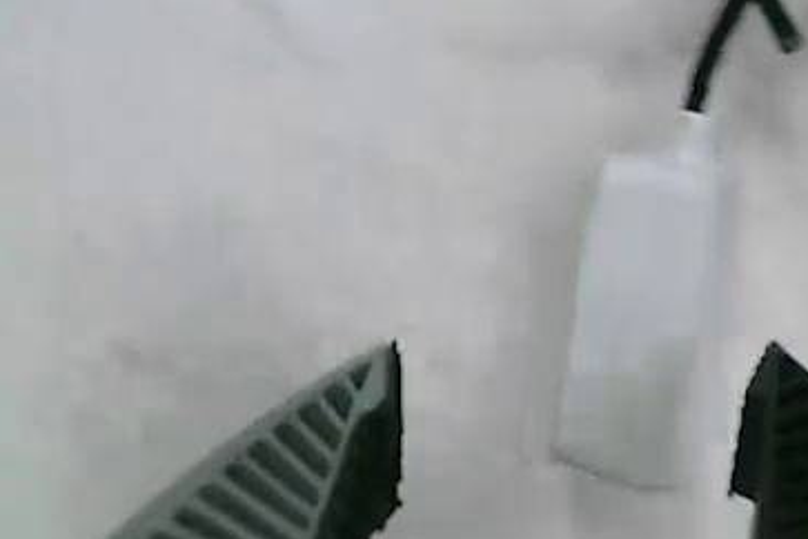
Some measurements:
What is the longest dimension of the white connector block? Probably 6.3 centimetres.
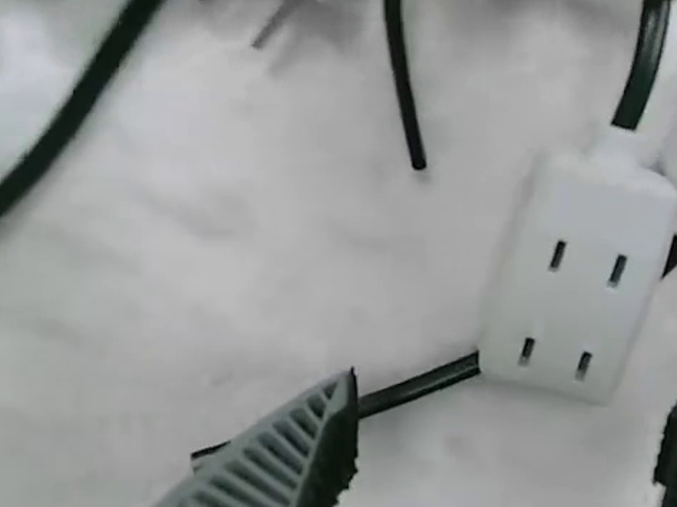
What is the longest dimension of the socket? Probably 5.6 centimetres.
